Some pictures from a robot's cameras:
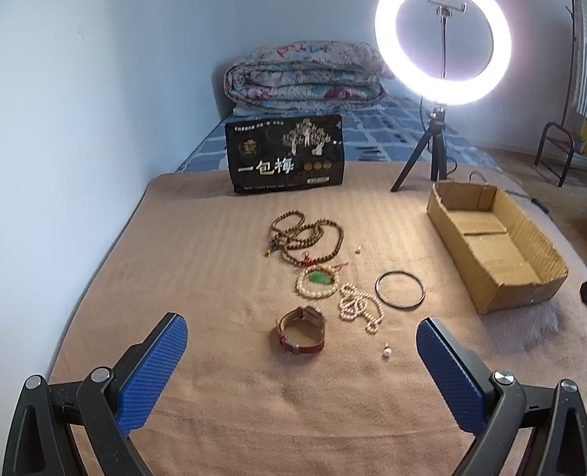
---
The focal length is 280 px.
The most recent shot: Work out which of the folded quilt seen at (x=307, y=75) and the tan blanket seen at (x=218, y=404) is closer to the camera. the tan blanket
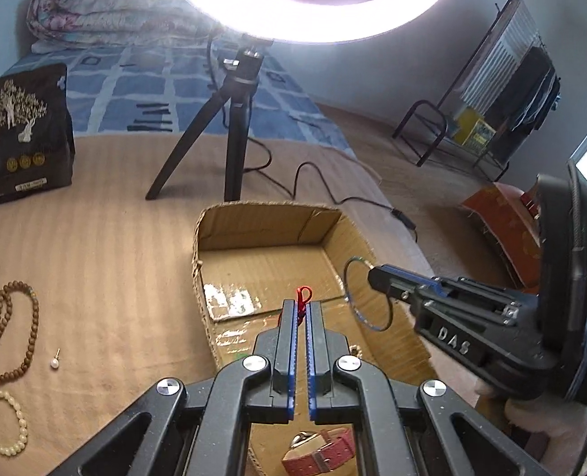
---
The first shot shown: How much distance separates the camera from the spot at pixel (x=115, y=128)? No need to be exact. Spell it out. forty-seven centimetres
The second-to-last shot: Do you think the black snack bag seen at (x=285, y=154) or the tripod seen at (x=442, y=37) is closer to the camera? the tripod
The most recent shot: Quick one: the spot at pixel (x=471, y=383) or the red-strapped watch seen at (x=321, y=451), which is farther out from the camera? the spot at pixel (x=471, y=383)
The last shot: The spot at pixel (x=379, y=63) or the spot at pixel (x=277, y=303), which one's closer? the spot at pixel (x=277, y=303)
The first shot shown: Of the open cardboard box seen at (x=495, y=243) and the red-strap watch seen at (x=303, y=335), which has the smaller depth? the red-strap watch
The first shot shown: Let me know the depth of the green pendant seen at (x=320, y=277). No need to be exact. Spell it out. thirty-eight centimetres
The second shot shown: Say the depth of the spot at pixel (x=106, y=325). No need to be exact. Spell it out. nineteen centimetres
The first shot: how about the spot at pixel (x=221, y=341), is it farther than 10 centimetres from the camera yes
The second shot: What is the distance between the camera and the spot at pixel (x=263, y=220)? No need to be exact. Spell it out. twenty-eight centimetres
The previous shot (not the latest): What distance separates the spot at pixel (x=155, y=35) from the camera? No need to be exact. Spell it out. fifty-four centimetres
